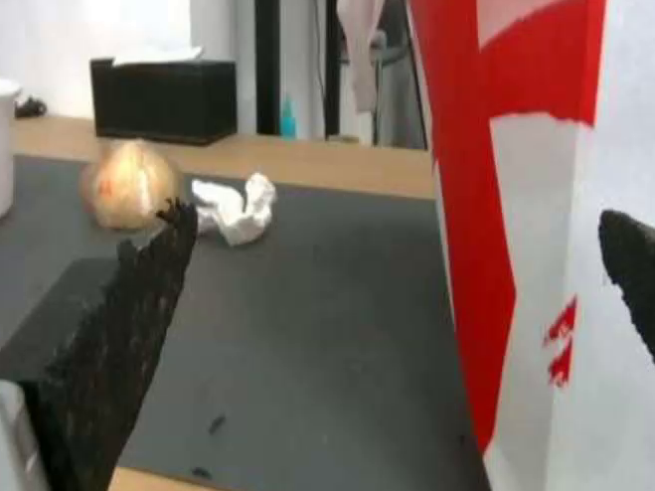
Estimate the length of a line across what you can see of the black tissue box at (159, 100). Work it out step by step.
Physical span ≈ 24.3 cm
Edge pixels: (92, 100), (235, 102)
Apparent span = sqrt((235 - 92)^2 + (102 - 100)^2) = 143 px
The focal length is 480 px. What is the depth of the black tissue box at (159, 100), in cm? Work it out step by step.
Distance = focal length * physical span / apparent span = 480 * 24.3 / 143 = 81.6 cm
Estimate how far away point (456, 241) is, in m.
0.200
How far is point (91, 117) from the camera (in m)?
0.976
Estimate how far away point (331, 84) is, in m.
1.601
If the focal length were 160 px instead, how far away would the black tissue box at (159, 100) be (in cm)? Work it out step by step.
Distance = focal length * physical span / apparent span = 160 * 24.3 / 143 = 27.2 cm
